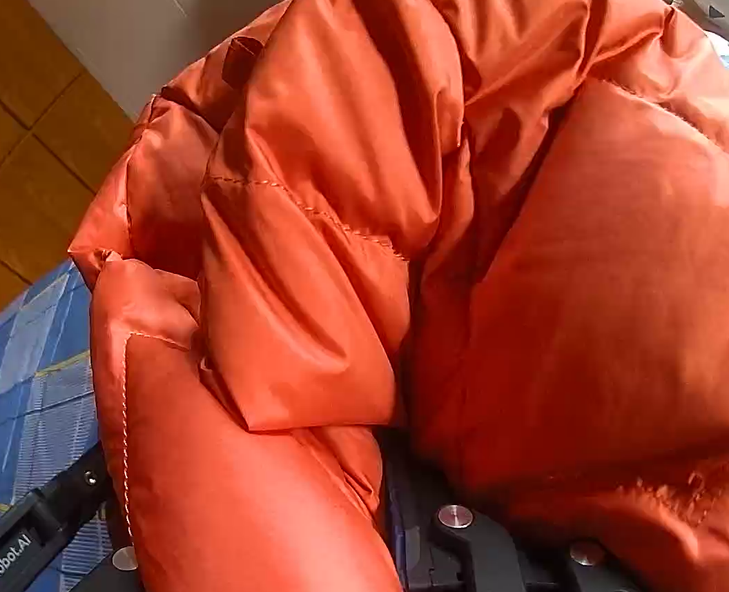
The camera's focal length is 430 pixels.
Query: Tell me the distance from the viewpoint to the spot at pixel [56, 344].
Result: 367mm
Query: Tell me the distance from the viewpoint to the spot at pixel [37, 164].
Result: 830mm
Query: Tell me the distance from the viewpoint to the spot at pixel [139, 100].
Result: 1160mm
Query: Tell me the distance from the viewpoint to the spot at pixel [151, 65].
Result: 1067mm
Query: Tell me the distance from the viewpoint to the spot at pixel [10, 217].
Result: 734mm
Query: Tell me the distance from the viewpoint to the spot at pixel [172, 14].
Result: 945mm
